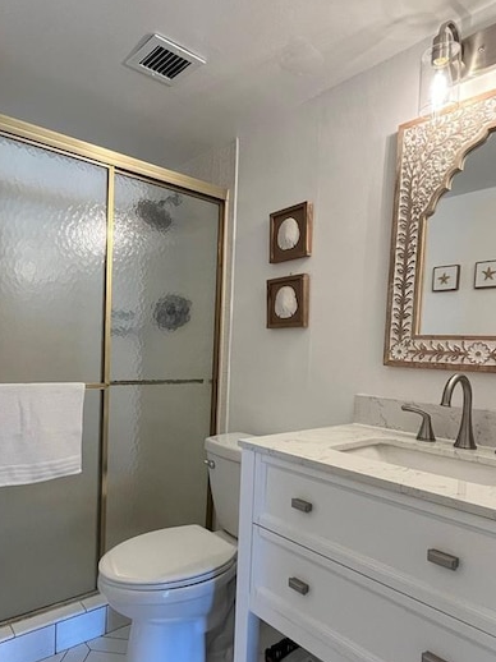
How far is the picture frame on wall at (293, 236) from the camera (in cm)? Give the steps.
Edge pixels: (290, 206), (290, 261)
True size ~ 22.6 cm
Size in the image = 261 - 206 = 55 px
Focal length ~ 440 px
Distance = focal length * true size / size in the image = 440 * 22.6 / 55 = 180.8 cm
